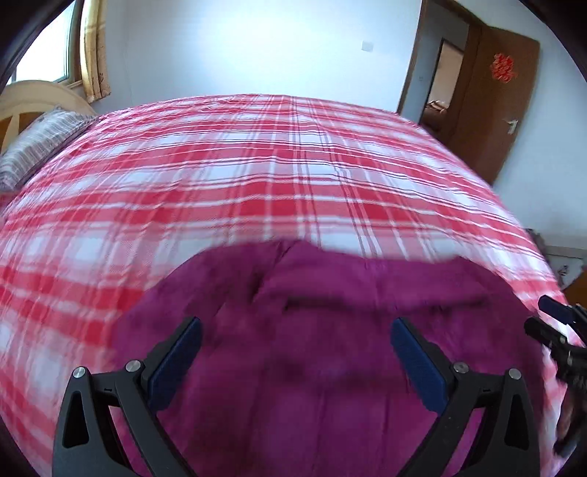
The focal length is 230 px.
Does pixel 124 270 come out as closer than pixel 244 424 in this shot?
No

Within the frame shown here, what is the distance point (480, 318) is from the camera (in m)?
0.177

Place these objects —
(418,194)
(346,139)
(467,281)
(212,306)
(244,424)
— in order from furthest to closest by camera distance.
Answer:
(346,139) → (418,194) → (467,281) → (212,306) → (244,424)

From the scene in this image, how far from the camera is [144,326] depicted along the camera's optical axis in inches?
5.82

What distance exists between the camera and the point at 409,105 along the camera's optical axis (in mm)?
2596

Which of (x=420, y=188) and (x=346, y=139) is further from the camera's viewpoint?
(x=346, y=139)

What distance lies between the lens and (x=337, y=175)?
330 millimetres

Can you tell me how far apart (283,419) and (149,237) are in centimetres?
22.6

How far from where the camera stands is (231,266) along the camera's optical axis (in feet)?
0.632

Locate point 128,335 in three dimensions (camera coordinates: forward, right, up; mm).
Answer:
(140, -140, -72)

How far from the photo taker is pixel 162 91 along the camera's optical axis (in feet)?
3.802

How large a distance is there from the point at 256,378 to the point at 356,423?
82mm

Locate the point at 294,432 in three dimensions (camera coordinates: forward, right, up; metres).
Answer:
(0.117, 0.000, -0.125)

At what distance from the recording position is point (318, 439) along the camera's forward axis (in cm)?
11.4

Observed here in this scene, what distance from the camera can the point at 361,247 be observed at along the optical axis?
9.24 inches

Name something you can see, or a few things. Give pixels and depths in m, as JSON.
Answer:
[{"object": "puffy purple jacket", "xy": [330, 367], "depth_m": 0.151}, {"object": "red checked bed", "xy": [257, 176], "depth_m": 0.307}]

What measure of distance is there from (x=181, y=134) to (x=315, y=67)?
4.895 ft

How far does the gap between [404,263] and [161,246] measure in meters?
0.262
